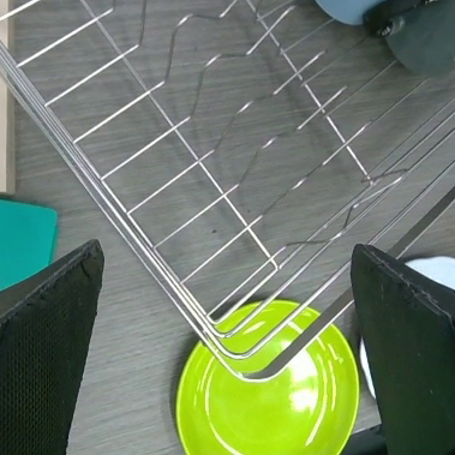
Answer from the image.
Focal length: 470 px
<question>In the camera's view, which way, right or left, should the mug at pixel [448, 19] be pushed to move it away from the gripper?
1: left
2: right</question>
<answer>2: right</answer>
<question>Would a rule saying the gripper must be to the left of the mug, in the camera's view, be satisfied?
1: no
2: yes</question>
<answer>2: yes</answer>
